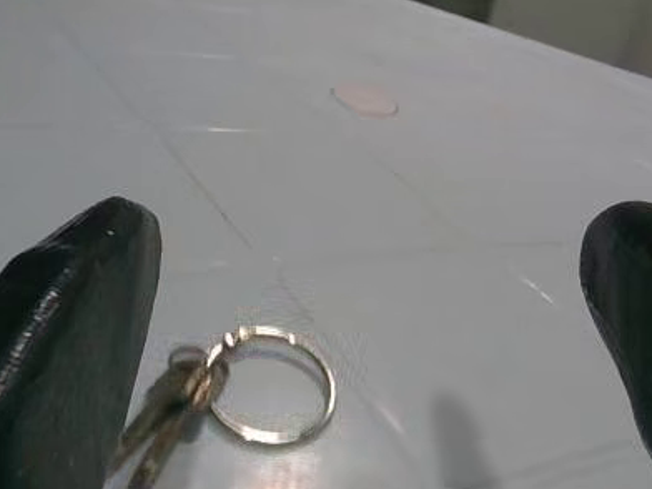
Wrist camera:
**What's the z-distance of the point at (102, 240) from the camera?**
8.2 cm

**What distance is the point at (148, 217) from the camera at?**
10.0 cm

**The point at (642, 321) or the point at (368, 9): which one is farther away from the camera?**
the point at (368, 9)

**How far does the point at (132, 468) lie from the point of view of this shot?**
17.5 cm

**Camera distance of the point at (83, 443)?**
7.3 cm

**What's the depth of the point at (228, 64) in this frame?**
44.0 cm

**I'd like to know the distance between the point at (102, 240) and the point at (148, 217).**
1.9 cm

